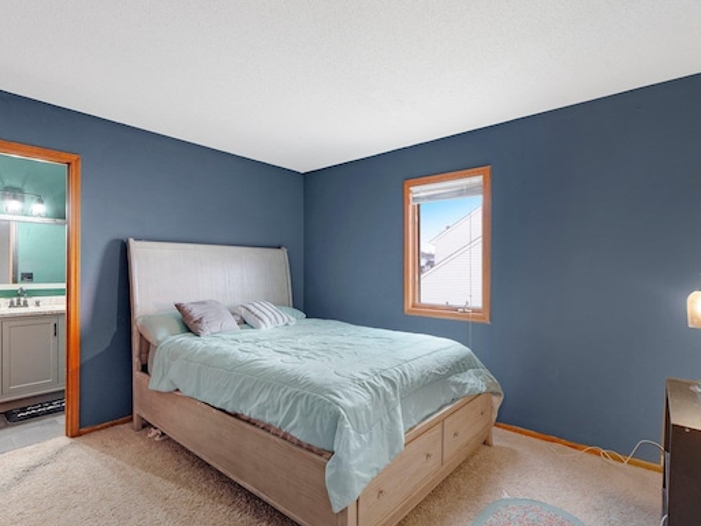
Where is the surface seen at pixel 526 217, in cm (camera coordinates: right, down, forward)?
(139, -35, 308)

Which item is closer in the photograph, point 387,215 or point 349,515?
point 349,515

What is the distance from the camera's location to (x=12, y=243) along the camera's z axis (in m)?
3.84

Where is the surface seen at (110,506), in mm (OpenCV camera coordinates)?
(-1322, 1337, 2020)

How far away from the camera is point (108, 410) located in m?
3.08

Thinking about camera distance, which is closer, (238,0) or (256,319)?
(238,0)

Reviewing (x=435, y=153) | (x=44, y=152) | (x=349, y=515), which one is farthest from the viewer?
(x=435, y=153)

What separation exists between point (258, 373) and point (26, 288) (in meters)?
3.45

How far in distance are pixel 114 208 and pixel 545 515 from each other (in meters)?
3.68

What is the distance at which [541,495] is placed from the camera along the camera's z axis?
220 centimetres

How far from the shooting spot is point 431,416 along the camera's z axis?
2.17 metres

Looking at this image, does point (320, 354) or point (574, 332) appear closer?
point (320, 354)

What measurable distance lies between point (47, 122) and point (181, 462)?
2671 mm

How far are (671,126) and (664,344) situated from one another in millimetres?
1403

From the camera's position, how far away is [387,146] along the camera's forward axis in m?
3.81

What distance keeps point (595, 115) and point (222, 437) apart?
3.29 meters

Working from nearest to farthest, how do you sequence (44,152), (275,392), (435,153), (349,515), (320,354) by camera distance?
(349,515) → (275,392) → (320,354) → (44,152) → (435,153)

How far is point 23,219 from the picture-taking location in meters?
3.80

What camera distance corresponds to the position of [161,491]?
2169 mm

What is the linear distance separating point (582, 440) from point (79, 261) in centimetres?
403

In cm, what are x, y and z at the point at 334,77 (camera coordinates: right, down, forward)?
(-11, -118, 247)

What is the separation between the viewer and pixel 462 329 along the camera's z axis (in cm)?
340

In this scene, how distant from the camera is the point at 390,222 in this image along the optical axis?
3.91 m
